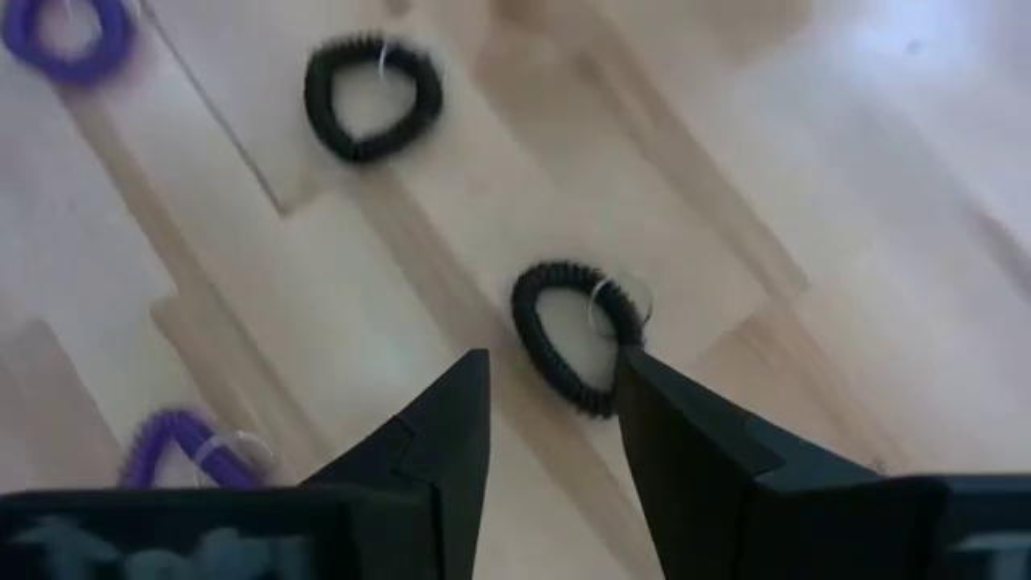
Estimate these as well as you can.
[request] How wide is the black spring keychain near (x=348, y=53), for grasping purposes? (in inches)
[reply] About 2.0in.
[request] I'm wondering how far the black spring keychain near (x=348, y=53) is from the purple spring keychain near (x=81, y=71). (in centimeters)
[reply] About 10.2cm.
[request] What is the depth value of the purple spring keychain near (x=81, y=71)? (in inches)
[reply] About 7.7in.
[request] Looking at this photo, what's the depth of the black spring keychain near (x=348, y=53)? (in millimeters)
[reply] About 197mm.
